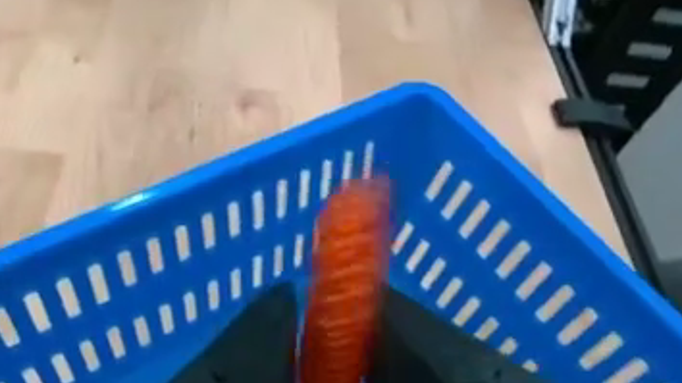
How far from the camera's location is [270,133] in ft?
1.420

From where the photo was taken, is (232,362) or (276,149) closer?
(232,362)

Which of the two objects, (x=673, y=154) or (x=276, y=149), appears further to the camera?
(x=673, y=154)

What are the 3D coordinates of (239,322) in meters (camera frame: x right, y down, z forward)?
(-0.014, 0.018, 0.087)

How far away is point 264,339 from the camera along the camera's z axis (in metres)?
0.081

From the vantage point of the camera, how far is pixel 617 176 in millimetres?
477

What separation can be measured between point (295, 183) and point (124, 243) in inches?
1.81

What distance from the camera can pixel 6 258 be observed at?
121mm

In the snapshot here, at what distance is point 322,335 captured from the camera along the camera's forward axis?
0.096 m

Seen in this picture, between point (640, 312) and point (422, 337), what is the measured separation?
8.0cm

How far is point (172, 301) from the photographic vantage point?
0.159 meters

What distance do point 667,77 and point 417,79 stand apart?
0.380m

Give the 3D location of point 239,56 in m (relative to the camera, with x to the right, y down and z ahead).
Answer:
(-0.079, -0.104, 0.476)

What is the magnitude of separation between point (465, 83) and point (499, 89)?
2.8cm

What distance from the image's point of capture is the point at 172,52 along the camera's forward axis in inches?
18.30

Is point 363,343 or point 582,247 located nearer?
point 363,343

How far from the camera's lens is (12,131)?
15.31 inches

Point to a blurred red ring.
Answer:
(341, 297)
